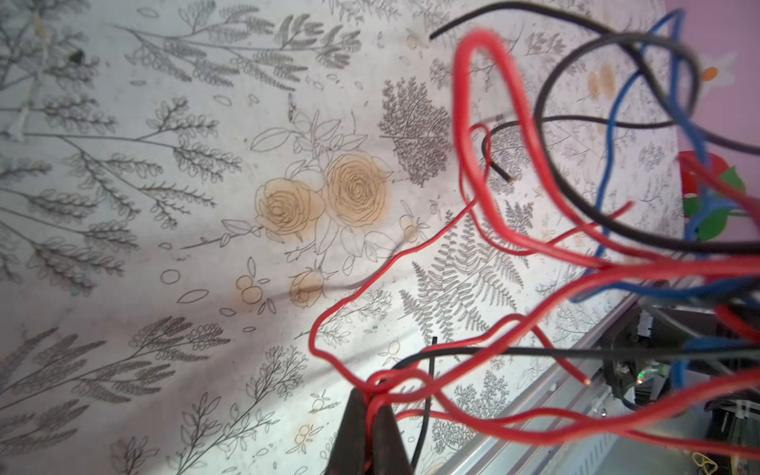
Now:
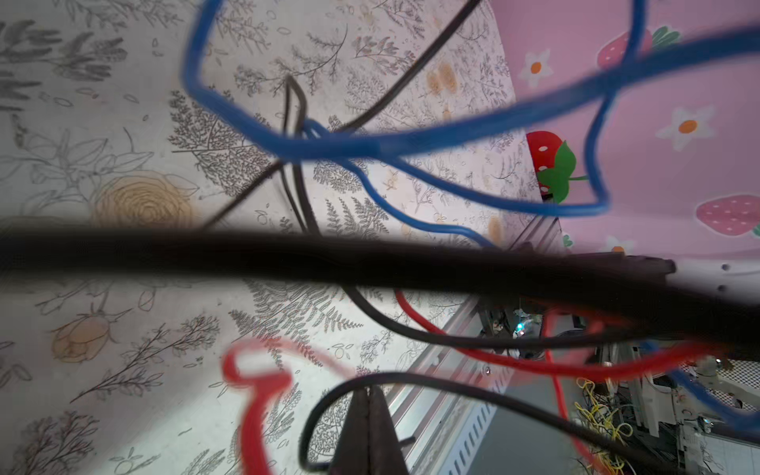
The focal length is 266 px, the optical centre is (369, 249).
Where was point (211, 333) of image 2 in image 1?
[385, 306]
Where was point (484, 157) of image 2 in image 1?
[631, 175]
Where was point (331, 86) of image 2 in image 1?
[503, 83]
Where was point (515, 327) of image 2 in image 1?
[638, 373]
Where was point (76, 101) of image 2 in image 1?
[326, 84]
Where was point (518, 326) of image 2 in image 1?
[640, 373]
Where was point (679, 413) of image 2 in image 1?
out of view
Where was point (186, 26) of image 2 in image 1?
[402, 20]
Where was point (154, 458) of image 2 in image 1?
[336, 405]
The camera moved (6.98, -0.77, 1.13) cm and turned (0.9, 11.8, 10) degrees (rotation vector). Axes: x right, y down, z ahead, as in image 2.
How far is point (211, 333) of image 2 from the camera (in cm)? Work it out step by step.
Same point in image 1: (385, 306)
Lens distortion: small
Without the rotation = (385, 306) rotated by (-0.9, -11.8, -10) degrees = (340, 312)
Shift in x = 340 − 211 = 129 px
Pixels from centre = 340 − 369 = -29 px
Depth = (focal length × move right − pixels from centre × move ahead) ÷ shift = (266 × 6.98 − (-29) × 1.13) ÷ 129 = (1856.68 − (-32.77)) ÷ 129 = 1889.45 ÷ 129 = 14.6 cm
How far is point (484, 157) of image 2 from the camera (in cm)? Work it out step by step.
Same point in image 1: (631, 175)
Lens distortion: small
Without the rotation = (631, 175) rotated by (-0.9, -11.8, -10) degrees = (527, 157)
Shift in x = 527 − 484 = 43 px
Pixels from centre = 527 − 369 = 158 px
Depth = (focal length × move right − pixels from centre × move ahead) ÷ shift = (266 × 6.98 − 158 × 1.13) ÷ 43 = (1856.68 − 178.54) ÷ 43 = 1678.14 ÷ 43 = 39.0 cm
